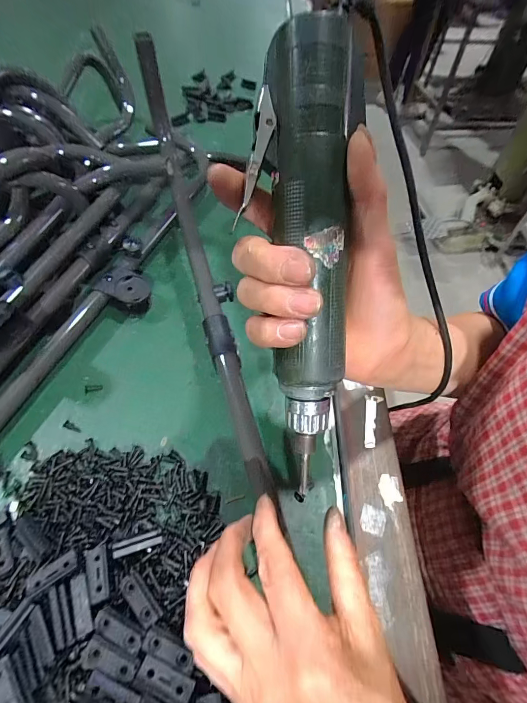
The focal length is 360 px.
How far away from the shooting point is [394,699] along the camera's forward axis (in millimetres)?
174

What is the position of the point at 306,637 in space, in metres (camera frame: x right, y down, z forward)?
(0.020, 0.134, 0.169)

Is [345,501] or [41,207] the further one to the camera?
[41,207]

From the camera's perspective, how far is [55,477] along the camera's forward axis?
30.5 cm

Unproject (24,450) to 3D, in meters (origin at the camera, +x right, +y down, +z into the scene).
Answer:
(-0.212, 0.088, 0.321)

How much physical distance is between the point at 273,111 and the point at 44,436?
0.321 m

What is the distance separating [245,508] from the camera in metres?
0.294

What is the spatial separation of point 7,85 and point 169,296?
1.011 feet

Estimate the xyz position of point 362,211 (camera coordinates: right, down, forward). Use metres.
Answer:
(0.050, -0.071, 0.183)

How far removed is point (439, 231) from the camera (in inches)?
70.82

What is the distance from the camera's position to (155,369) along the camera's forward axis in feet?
1.227

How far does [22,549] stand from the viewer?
0.270m

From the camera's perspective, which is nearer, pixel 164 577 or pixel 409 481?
pixel 164 577

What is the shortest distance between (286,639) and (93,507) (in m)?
0.189

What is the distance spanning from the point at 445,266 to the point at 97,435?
1.859m

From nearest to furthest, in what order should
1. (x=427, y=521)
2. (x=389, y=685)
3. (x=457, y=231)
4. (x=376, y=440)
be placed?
(x=389, y=685), (x=376, y=440), (x=427, y=521), (x=457, y=231)

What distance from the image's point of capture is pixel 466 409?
0.325 m

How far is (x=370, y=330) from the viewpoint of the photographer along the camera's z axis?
21.1 centimetres

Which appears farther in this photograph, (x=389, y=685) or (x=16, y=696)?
(x=16, y=696)

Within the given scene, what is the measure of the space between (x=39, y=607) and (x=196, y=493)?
12.3 cm

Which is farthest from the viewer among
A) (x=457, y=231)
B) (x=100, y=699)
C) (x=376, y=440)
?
(x=457, y=231)

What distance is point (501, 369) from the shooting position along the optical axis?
0.288 metres

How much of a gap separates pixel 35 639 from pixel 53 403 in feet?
0.615
